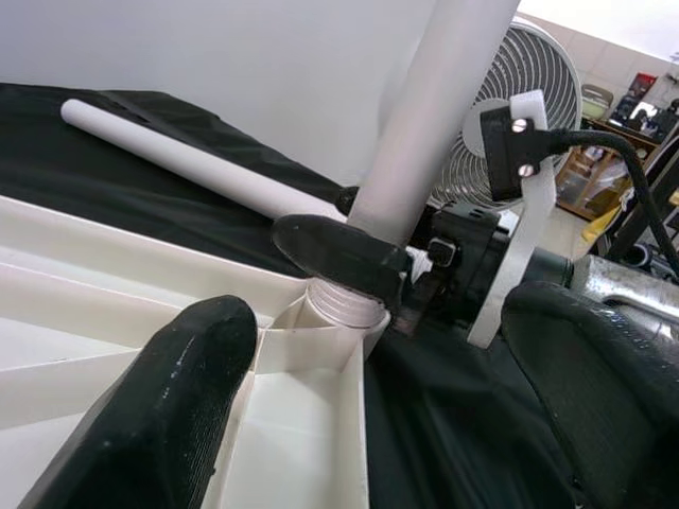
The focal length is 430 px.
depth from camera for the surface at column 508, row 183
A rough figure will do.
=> Roughly 19 centimetres from the viewpoint.
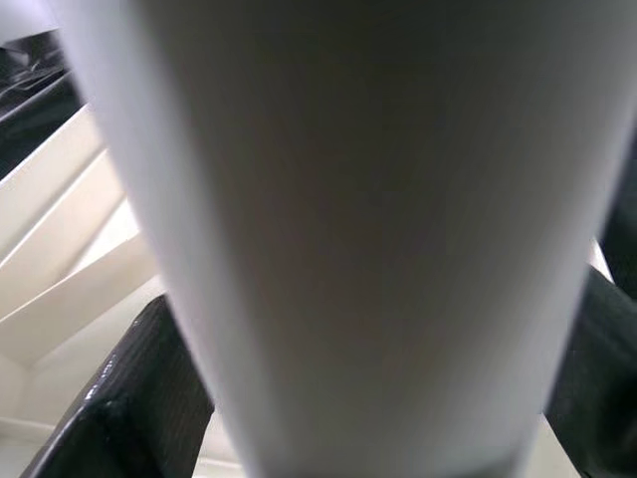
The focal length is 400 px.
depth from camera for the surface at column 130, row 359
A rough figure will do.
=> Roughly 6 centimetres from the viewpoint.
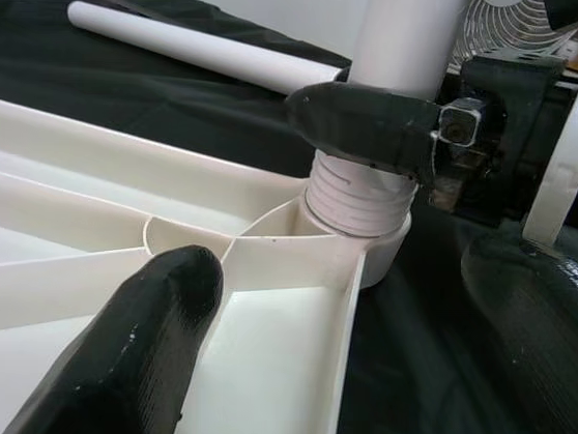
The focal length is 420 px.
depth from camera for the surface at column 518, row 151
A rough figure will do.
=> Roughly 11 centimetres from the viewpoint.
